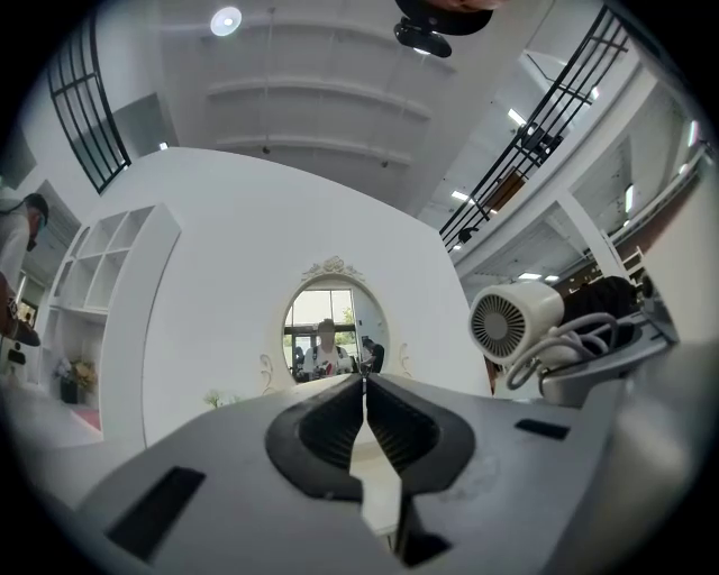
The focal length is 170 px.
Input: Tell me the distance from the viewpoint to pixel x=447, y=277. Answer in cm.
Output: 108.4
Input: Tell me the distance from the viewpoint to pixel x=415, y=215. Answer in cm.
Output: 483.4
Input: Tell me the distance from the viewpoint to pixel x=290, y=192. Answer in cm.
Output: 107.0
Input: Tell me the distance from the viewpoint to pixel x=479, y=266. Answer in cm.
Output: 274.2
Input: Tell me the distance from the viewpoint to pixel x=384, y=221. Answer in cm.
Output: 115.0
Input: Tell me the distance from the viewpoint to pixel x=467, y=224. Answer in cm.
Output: 308.1
